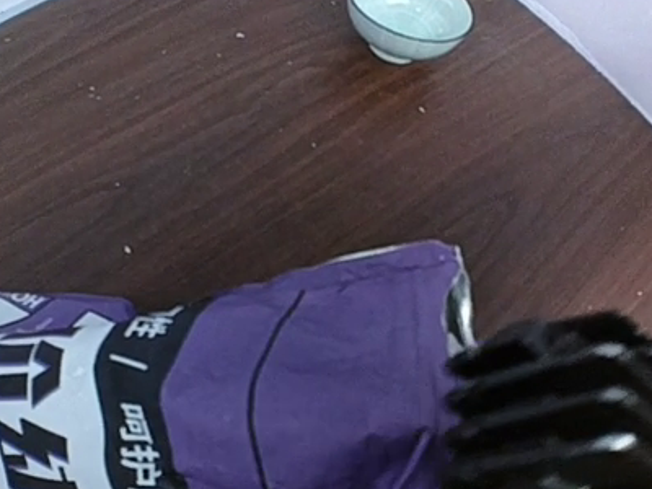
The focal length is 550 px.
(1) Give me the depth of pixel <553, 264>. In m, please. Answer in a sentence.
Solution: The camera sees pixel <553, 264> at a depth of 0.410 m.
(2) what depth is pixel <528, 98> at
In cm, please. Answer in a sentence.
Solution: The camera sees pixel <528, 98> at a depth of 49.7 cm.
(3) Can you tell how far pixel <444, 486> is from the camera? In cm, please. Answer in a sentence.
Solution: The camera is separated from pixel <444, 486> by 6.1 cm.
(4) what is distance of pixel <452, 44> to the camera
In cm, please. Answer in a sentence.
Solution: The z-distance from the camera to pixel <452, 44> is 43.0 cm.
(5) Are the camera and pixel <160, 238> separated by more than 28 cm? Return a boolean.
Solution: True
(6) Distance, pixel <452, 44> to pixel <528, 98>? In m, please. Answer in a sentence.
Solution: Pixel <452, 44> and pixel <528, 98> are 0.116 m apart.
